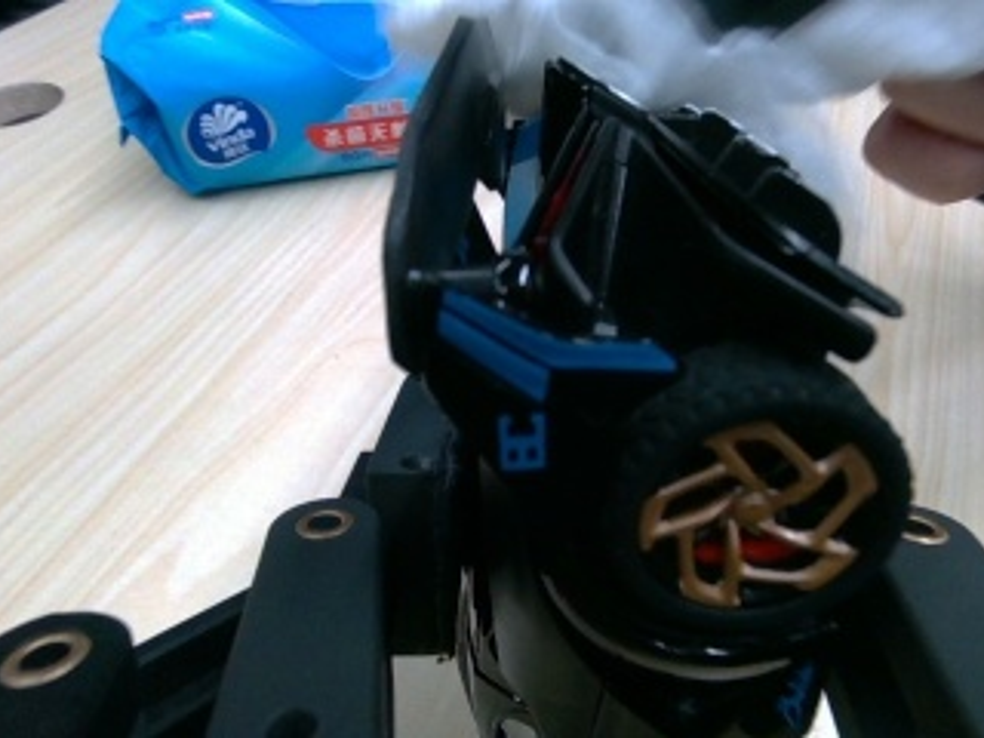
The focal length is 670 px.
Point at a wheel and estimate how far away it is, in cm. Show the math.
Pixel: (757, 511)
Opposite edges: (726, 631), (794, 359)
Size in the image = sqrt((794 - 726)^2 + (631 - 359)^2) = 280 px
Physical size: about 2.7 cm
Depth = focal length * physical size / size in the image = 670 * 2.7 / 280 = 6.5 cm
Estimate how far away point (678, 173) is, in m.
0.064
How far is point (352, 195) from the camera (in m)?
0.304
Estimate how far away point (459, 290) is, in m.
0.061
